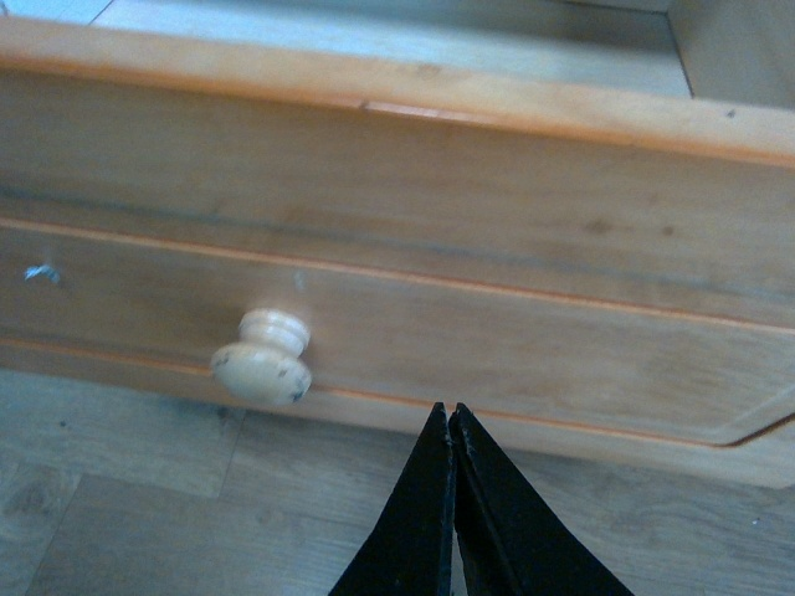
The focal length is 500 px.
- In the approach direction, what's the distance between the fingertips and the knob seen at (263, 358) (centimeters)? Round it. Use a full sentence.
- Depth-wise, along the approach, the knob seen at (263, 358) lies in front of the fingers by 2 cm.
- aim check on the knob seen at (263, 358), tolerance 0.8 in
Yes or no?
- No
